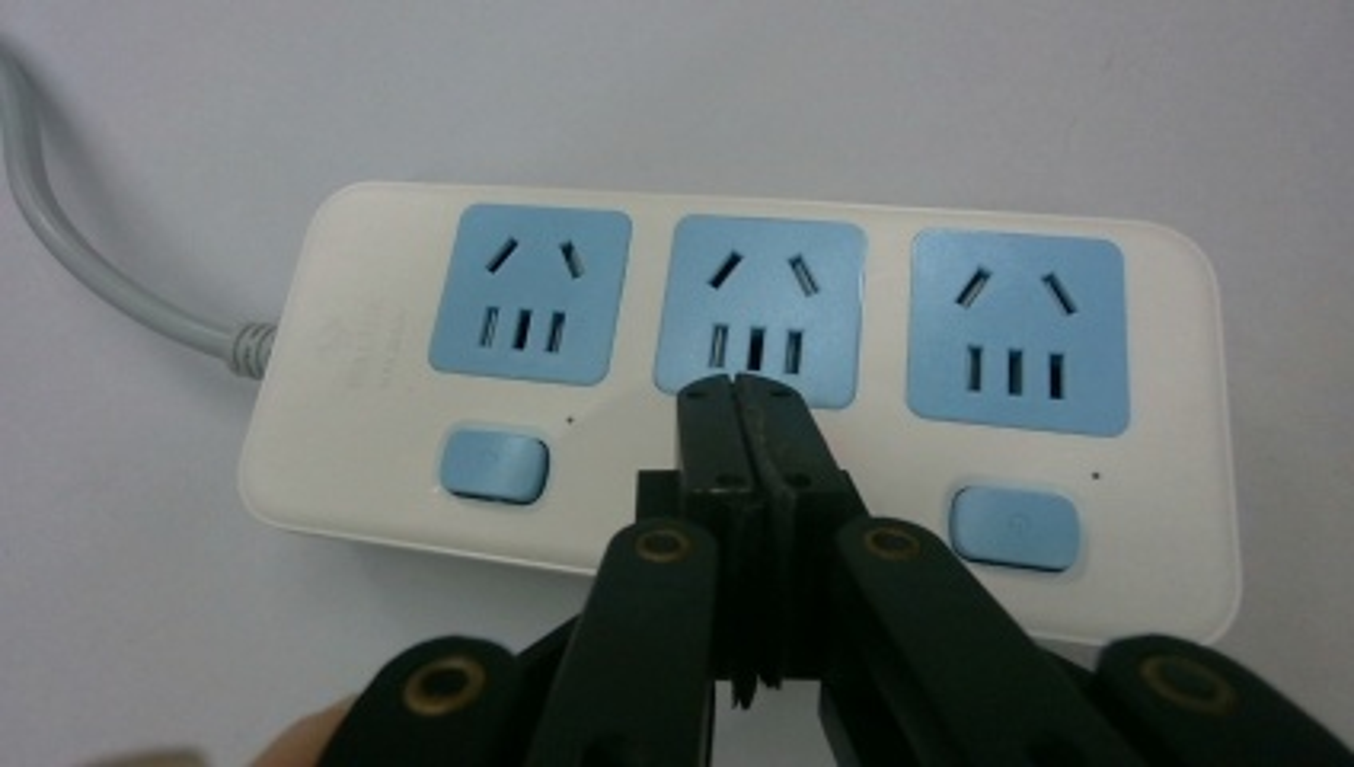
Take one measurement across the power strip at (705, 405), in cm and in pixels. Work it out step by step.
True span ~ 16.4 cm
Endpoints: (269, 376), (1228, 440)
Span in pixels = sqrt((1228 - 269)**2 + (440 - 376)**2) = 961 px
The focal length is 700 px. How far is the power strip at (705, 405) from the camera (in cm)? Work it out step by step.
Depth = focal length * true span / span in pixels = 700 * 16.4 / 961 = 11.9 cm
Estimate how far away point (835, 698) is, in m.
0.075
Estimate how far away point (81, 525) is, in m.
0.158
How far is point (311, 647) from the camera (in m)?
0.144
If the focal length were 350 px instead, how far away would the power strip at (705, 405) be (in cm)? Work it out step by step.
Depth = focal length * true span / span in pixels = 350 * 16.4 / 961 = 6.0 cm
